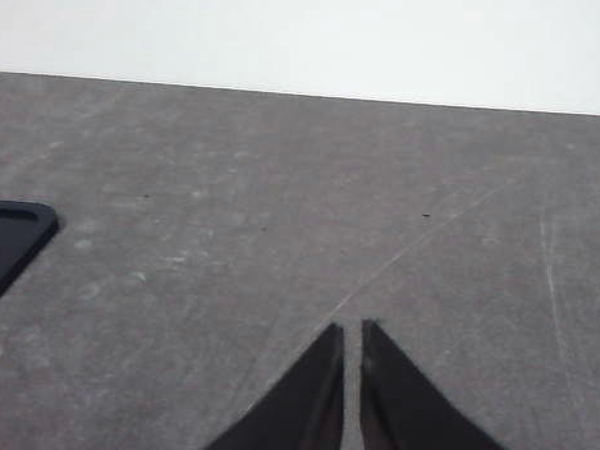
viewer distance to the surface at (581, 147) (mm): 610
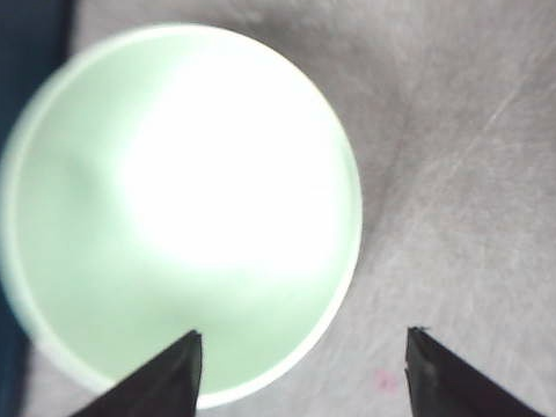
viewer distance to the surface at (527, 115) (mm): 212
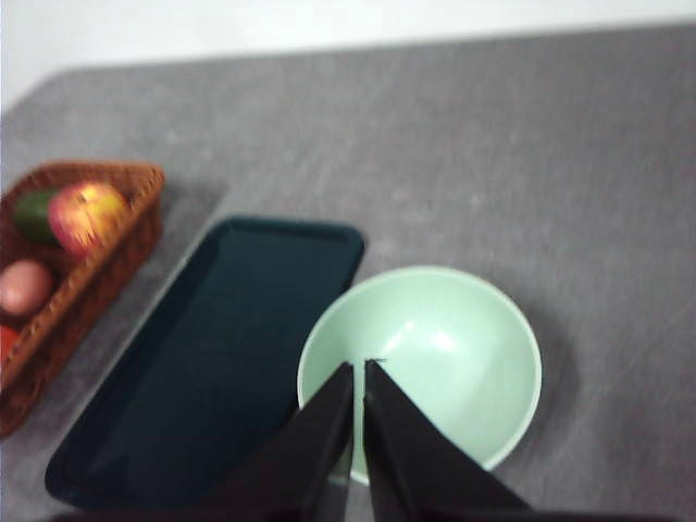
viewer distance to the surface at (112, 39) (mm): 816
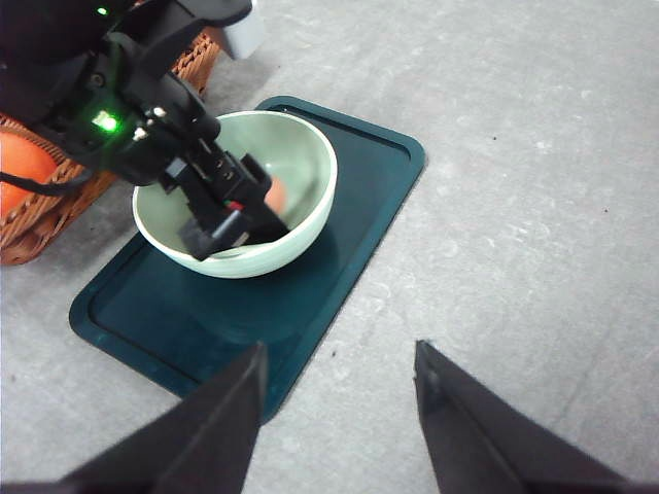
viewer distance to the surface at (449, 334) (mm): 309
